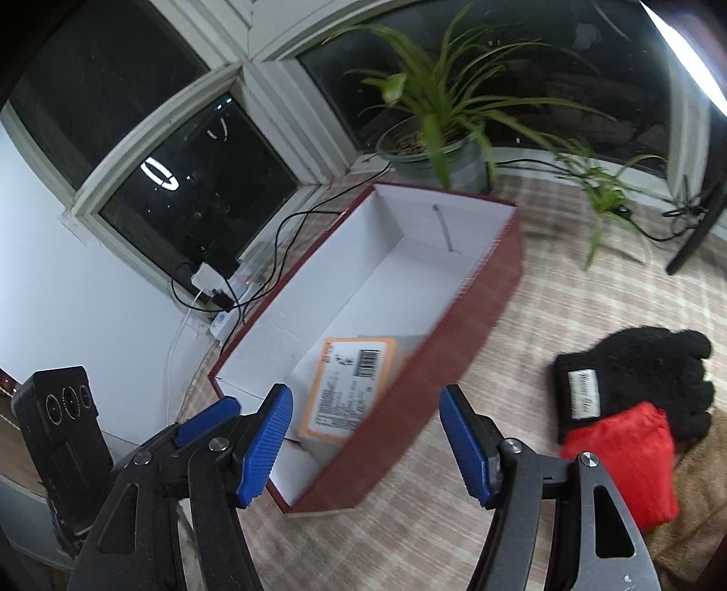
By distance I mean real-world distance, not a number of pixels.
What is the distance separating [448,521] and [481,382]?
13.2 cm

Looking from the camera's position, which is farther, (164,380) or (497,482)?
(164,380)

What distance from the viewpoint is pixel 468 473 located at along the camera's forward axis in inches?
2.86

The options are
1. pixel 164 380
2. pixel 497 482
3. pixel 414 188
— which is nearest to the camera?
pixel 497 482

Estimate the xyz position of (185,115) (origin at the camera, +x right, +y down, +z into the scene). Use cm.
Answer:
(-32.5, -36.2, 33.2)

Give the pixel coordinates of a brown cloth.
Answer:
(695, 522)

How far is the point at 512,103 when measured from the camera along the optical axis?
0.24 metres

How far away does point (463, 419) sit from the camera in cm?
8.6

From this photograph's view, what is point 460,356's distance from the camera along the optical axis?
22.6 centimetres

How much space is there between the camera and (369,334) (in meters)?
0.33

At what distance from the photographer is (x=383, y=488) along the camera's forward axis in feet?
0.74

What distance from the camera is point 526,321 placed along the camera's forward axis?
24.8cm

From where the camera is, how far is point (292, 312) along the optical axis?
314 mm

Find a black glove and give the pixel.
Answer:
(636, 368)

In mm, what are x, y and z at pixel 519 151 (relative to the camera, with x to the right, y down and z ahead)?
(249, -267, 348)

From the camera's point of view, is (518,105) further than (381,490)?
Yes

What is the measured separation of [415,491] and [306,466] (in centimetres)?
10.7

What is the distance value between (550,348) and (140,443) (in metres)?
0.68

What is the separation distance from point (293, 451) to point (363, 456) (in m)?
0.11
